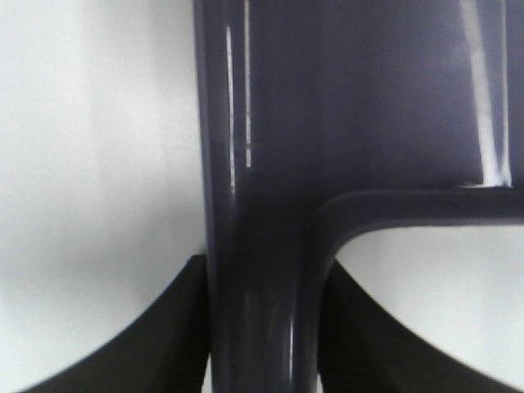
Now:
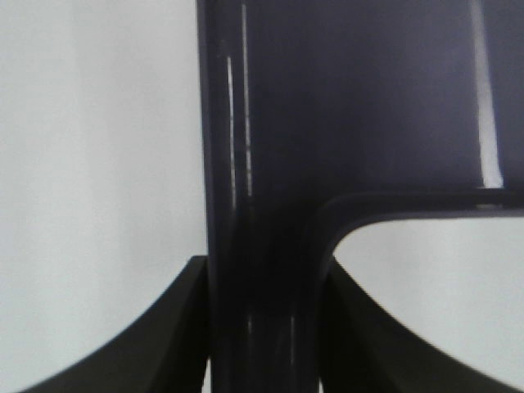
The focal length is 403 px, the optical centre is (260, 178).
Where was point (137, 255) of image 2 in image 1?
[21, 254]
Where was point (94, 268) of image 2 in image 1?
out of view
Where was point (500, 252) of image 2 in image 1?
out of view
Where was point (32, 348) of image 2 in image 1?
out of view
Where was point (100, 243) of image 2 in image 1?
out of view
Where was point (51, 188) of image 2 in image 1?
out of view
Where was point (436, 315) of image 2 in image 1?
out of view
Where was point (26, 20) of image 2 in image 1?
out of view
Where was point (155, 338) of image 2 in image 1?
on the gripper
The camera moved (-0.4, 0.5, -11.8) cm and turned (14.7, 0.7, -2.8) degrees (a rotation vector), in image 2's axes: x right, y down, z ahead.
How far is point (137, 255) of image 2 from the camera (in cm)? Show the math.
Same point in image 1: (21, 254)
Lens distortion: small
Without the rotation = (21, 254) rotated by (-14.7, -0.7, 2.8) degrees = (-13, 357)
Disparity in x = -13 - 137 = -150 px
Pixels from centre = -13 - 260 = -273 px
Depth = (focal length × move right - pixels from centre × move ahead) / disparity = (403 × (-0.4) - (-273) × (-11.8)) / (-150) = (-161.2 - 3221.4) / (-150) = -3382.6 / (-150) = 22.6 cm
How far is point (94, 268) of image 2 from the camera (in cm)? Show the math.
Same point in image 1: out of view, so can't triangulate
Depth ≈ 22.6 cm
